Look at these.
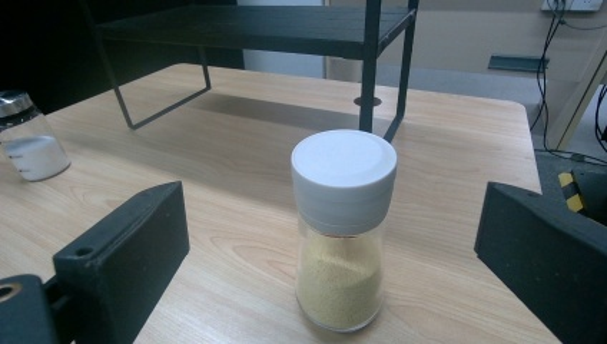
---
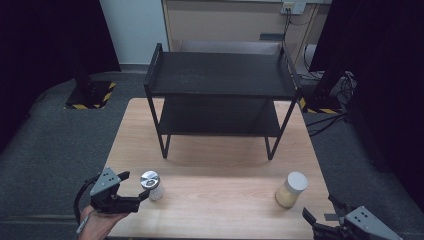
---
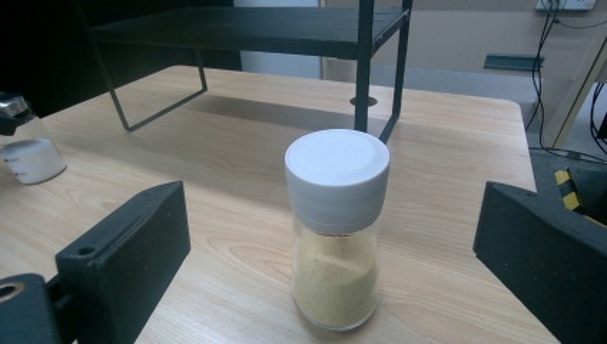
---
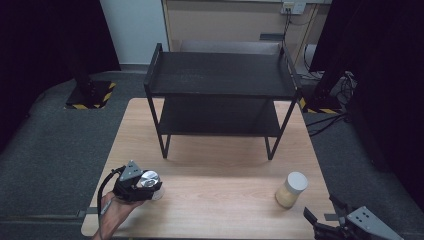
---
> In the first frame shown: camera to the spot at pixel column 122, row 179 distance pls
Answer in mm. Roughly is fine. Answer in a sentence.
The depth of the spot at pixel column 122, row 179 is 490mm.
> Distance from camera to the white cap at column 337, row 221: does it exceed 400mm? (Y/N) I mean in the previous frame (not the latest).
N
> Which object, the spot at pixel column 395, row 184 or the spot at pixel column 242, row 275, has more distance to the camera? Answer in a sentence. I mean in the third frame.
Of the spot at pixel column 395, row 184 and the spot at pixel column 242, row 275, the one farther from the camera is the spot at pixel column 395, row 184.
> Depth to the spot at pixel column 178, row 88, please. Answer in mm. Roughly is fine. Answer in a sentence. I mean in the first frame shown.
In camera coordinates, the spot at pixel column 178, row 88 has a depth of 855mm.
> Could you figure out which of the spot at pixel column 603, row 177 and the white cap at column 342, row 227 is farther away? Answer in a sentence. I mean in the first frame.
In terms of distance to the camera, between the spot at pixel column 603, row 177 and the white cap at column 342, row 227 the larger belongs to the spot at pixel column 603, row 177.
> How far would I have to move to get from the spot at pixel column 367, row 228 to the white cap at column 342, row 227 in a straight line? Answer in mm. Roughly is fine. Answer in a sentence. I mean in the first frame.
As the crow flies, the spot at pixel column 367, row 228 to the white cap at column 342, row 227 is 19mm.
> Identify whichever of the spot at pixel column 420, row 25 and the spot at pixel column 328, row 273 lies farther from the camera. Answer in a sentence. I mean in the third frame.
For the spot at pixel column 420, row 25 versus the spot at pixel column 328, row 273, the deeper object is the spot at pixel column 420, row 25.
